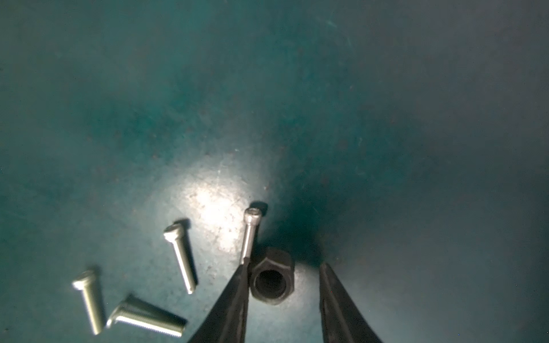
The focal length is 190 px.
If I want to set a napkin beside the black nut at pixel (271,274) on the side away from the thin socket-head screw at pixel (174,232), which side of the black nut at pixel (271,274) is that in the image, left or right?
right
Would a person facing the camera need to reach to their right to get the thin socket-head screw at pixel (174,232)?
yes
